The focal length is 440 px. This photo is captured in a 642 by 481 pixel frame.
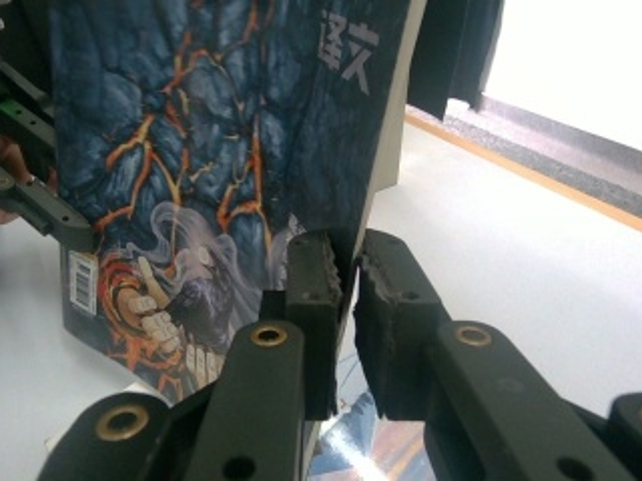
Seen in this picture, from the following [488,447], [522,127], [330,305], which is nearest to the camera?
[488,447]

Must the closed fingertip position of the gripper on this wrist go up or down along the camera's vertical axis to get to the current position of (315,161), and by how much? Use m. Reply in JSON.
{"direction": "up", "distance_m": 0.027}

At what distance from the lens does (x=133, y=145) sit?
17.6 cm

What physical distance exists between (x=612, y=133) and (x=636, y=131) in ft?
0.234

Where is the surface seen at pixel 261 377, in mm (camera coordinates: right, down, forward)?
(-8, 19, 60)

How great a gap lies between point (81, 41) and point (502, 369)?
0.187m

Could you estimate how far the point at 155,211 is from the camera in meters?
0.183

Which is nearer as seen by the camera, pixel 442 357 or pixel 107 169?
pixel 442 357

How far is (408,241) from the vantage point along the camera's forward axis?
1.168 feet

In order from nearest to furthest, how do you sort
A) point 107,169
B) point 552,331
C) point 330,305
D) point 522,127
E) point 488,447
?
point 488,447 → point 330,305 → point 107,169 → point 552,331 → point 522,127

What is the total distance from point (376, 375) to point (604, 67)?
1.807m

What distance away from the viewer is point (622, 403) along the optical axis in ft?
0.187

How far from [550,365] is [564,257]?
0.107 meters

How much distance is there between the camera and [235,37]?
5.01 inches

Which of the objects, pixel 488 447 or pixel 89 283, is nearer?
pixel 488 447

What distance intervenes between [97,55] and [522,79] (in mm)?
1879

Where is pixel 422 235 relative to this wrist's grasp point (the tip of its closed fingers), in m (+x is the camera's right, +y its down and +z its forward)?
(0.078, -0.010, 0.249)

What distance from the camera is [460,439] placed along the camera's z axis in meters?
0.063

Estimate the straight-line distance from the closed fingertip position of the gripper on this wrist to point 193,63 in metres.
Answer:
0.087

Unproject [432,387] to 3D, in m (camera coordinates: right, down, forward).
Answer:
(0.018, 0.024, 0.073)

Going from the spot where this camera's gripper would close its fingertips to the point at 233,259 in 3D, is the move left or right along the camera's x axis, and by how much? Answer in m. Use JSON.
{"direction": "left", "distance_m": 0.039}

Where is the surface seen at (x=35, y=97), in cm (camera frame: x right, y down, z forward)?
(-15.8, -7.9, 23.3)

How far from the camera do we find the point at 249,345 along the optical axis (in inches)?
2.63

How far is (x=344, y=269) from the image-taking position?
0.339 ft

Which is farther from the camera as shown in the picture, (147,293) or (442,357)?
(147,293)

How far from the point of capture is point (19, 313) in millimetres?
304
